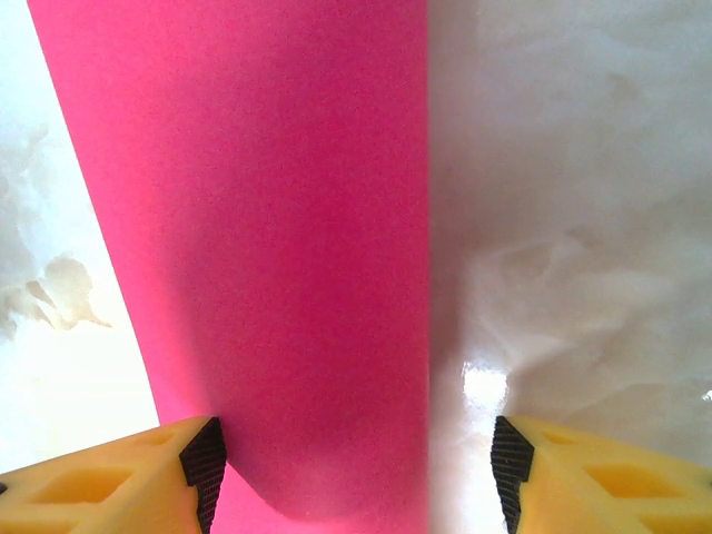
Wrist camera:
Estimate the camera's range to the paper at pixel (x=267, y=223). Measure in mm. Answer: ~94 mm
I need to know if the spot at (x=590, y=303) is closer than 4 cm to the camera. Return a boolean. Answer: false
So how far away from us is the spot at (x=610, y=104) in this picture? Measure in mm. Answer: ~72 mm
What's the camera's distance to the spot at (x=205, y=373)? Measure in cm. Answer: ~11.2 cm
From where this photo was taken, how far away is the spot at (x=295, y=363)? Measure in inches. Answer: ~4.0 in
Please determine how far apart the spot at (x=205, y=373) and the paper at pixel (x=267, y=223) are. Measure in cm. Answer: ~4.5 cm
